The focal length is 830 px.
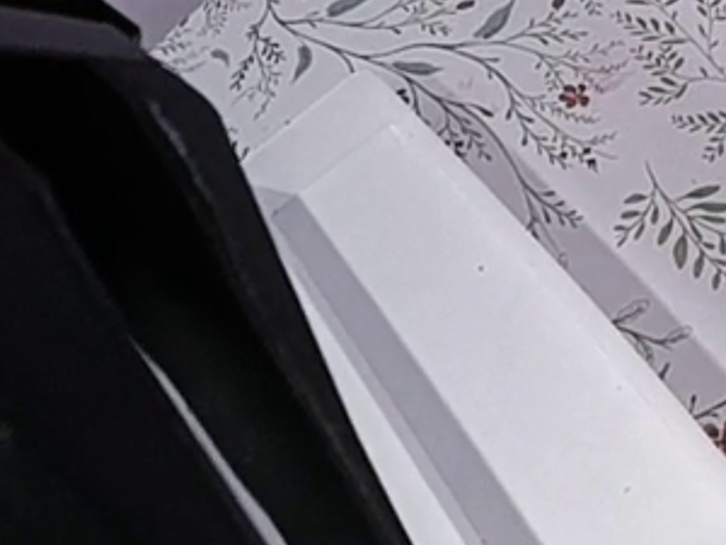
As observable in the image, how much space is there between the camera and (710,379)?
27.1cm

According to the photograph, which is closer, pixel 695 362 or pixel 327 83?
pixel 695 362

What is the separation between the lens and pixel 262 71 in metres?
0.459

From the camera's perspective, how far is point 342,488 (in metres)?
0.078

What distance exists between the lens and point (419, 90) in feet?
1.307

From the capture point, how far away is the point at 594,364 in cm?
29.2

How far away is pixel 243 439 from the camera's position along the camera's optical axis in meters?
0.080

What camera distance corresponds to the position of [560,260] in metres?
0.320

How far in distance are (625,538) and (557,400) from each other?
0.057m

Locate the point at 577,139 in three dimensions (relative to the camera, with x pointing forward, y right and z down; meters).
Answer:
(0.345, 0.091, -0.058)

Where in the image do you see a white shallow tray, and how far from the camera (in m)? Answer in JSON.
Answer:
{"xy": [504, 359], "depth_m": 0.307}

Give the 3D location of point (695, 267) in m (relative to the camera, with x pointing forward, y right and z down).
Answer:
(0.294, 0.125, -0.004)

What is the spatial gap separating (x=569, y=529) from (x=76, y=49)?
9.39 inches

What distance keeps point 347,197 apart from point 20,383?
34.0cm

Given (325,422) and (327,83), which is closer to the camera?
(325,422)

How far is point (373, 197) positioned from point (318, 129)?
40mm

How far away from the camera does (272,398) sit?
79mm

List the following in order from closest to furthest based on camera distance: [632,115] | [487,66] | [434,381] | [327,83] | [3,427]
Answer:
[3,427] → [434,381] → [632,115] → [487,66] → [327,83]
